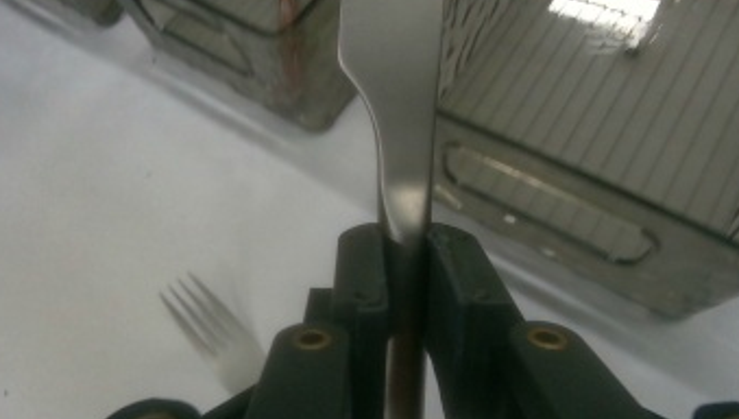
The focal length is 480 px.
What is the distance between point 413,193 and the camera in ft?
0.277

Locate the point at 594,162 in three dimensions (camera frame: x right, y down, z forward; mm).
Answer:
(112, -23, 240)

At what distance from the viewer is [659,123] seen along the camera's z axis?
0.245 meters

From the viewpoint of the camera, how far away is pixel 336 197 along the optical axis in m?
0.251

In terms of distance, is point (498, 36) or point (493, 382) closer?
point (493, 382)

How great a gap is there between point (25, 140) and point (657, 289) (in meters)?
0.358

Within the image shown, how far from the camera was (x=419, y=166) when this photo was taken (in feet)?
0.275

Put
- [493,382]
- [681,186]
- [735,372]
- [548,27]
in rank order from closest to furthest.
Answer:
[493,382] → [735,372] → [681,186] → [548,27]

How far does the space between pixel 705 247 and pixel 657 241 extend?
1.4 cm

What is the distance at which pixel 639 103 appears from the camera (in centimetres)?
25.2

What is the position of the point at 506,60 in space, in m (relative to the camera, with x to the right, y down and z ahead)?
(0.077, -0.084, 0.272)

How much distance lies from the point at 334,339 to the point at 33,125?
326 millimetres

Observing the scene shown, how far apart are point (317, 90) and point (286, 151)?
0.144 ft

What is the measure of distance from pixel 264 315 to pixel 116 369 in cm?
7.8

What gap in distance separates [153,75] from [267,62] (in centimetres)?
12.5

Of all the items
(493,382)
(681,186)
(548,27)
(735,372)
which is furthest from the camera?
(548,27)

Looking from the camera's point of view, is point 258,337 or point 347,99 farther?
point 347,99

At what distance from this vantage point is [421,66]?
8.2cm

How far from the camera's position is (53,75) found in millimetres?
318

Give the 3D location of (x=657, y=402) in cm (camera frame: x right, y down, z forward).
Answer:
(11.8, 7.9, 19.2)

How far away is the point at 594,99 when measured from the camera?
255mm

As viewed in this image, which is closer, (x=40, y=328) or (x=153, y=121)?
(x=40, y=328)

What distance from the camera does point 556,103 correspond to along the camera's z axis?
0.257 metres
